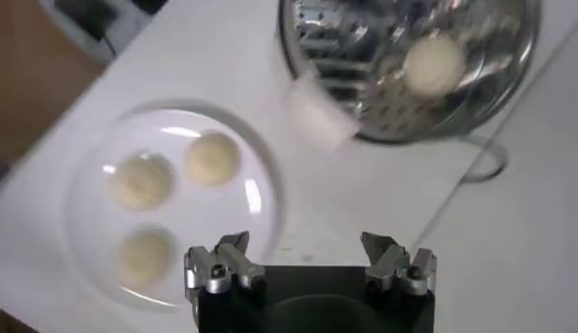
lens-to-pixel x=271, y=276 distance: 15 cm.
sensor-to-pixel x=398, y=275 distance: 15 cm.
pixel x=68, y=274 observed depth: 43 cm.
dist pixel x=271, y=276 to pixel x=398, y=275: 7 cm.
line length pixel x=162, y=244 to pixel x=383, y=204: 37 cm.
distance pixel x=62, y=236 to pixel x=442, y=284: 60 cm.
